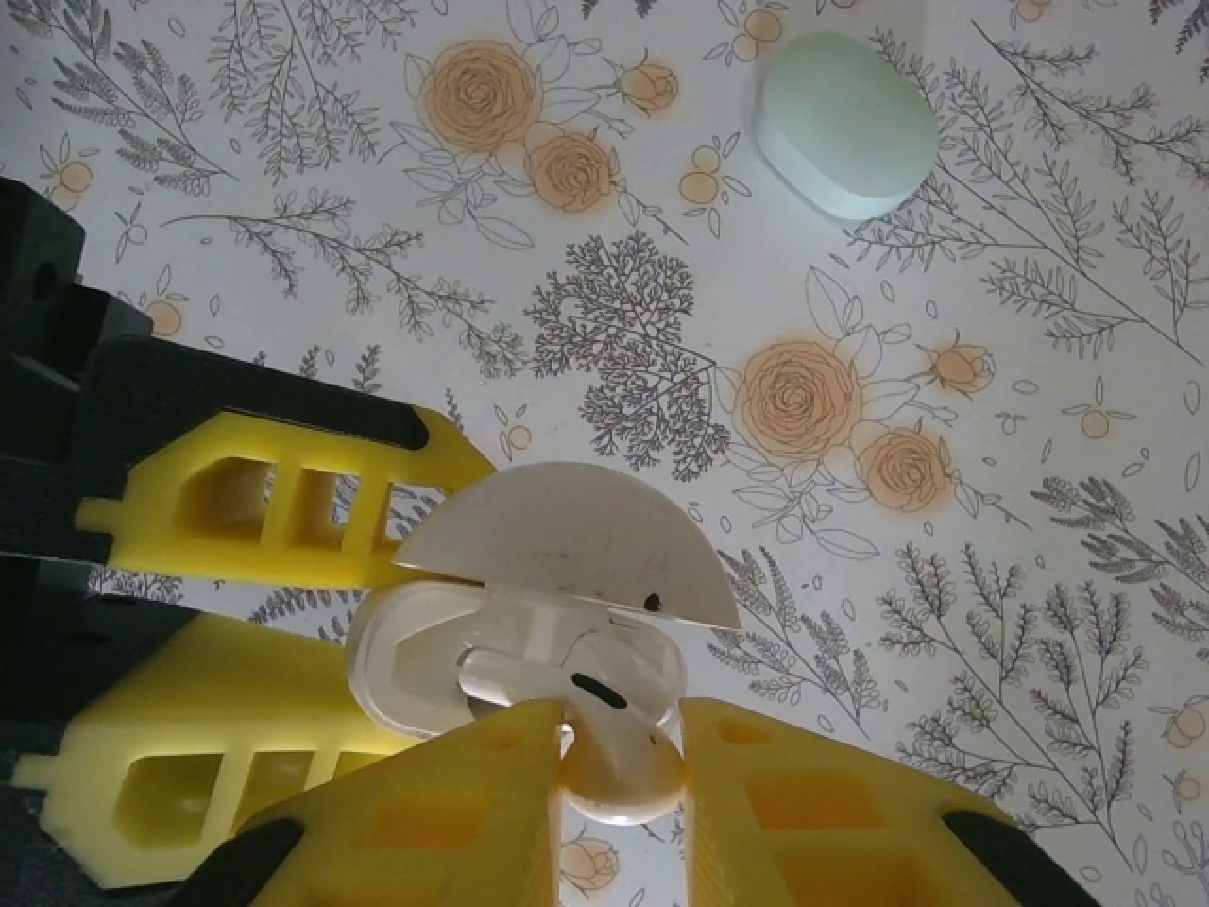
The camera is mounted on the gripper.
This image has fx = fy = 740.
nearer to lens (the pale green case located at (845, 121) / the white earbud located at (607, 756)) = white earbud
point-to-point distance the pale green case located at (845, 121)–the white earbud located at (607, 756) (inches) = 8
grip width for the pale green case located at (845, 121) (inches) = 2
